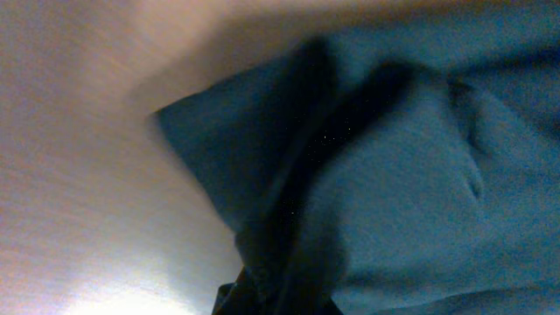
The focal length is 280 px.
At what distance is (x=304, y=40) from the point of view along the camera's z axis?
0.103m

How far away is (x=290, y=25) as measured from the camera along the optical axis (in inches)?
4.02

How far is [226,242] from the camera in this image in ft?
0.378

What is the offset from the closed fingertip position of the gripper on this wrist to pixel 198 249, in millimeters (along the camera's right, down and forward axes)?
(-32, 3, 21)

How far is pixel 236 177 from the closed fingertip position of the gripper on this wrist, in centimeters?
3.5

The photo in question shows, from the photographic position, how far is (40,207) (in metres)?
0.114

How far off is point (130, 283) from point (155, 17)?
0.349 ft

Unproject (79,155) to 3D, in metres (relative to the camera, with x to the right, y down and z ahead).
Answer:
(-0.078, 0.000, 0.110)

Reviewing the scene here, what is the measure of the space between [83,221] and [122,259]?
0.022m

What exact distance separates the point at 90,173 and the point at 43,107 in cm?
3.0

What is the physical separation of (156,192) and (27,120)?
0.056m

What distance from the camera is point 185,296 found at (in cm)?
11.9

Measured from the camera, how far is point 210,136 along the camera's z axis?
4.23 inches

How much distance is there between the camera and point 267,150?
10.8cm

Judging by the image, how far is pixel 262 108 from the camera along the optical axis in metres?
0.105

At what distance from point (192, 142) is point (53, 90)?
2.21 inches

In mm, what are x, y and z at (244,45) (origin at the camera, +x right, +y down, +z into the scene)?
(-12, -41, 103)

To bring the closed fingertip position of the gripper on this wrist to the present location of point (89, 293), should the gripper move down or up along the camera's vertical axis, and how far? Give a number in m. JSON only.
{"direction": "down", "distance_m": 0.023}

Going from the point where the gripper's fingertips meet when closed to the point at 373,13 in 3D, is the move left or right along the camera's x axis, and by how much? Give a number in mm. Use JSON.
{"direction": "right", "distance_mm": 35}

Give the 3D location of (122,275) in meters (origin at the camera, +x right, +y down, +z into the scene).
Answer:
(-0.065, 0.050, 0.118)

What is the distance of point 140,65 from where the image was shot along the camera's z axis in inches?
4.11
